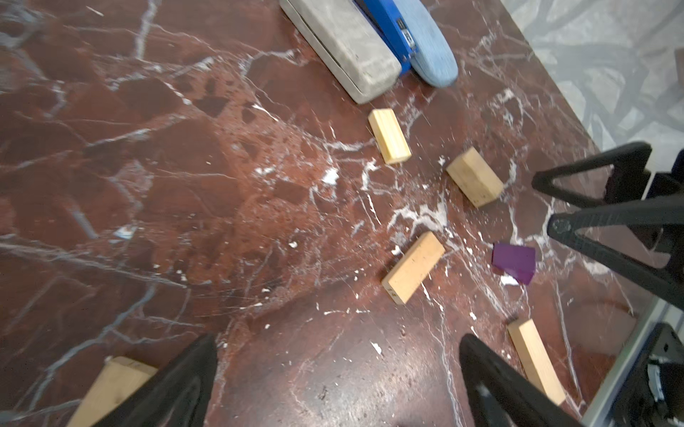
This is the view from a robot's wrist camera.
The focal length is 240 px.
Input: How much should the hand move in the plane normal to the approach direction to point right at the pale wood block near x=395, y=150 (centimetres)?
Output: Right by 6.6 centimetres; up by 2.4 centimetres
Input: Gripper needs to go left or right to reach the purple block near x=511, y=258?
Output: Right
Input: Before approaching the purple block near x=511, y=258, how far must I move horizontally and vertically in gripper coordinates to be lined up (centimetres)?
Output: Right by 20.6 centimetres; down by 8.6 centimetres
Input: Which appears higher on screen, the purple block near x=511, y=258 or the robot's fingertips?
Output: The purple block near x=511, y=258
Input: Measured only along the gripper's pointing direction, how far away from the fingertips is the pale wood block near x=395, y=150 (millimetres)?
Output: Around 212 millimetres
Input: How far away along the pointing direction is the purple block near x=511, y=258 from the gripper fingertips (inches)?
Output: Around 6.6 inches
